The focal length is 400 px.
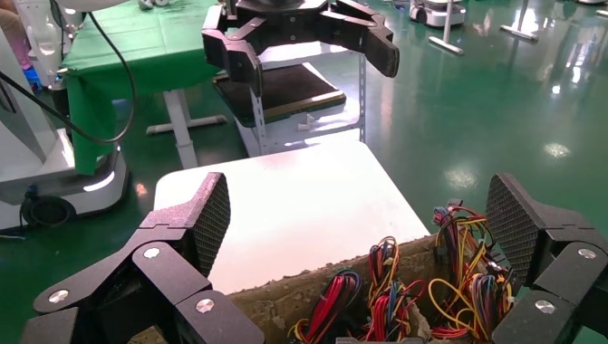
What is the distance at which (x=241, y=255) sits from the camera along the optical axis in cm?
81.8

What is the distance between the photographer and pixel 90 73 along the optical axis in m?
1.282

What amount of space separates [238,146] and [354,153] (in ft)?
4.809

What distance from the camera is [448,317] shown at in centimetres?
40.0

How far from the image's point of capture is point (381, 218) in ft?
2.837

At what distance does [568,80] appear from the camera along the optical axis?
2.945 meters

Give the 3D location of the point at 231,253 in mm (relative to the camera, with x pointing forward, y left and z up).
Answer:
(825, 146, -167)

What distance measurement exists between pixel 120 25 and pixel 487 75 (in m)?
2.726

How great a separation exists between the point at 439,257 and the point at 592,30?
4749 millimetres

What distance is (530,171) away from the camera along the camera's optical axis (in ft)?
6.790

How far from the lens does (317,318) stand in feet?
1.328

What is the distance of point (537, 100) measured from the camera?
2.708 m

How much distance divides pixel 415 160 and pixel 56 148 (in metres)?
1.837

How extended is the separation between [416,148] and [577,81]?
167.4 cm

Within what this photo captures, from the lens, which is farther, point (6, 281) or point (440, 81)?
point (440, 81)

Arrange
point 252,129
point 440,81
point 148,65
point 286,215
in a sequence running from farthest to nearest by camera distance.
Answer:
point 440,81
point 252,129
point 148,65
point 286,215

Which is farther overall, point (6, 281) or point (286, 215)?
point (6, 281)

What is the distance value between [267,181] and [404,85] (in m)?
2.340

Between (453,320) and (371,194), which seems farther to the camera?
(371,194)

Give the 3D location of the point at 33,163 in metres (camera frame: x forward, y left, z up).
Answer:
(1.787, 1.167, 0.039)

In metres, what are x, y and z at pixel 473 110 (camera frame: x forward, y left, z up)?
(2.661, -1.182, 0.426)

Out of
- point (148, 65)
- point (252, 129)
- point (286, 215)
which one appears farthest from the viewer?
point (252, 129)

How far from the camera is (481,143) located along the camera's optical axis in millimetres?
2324
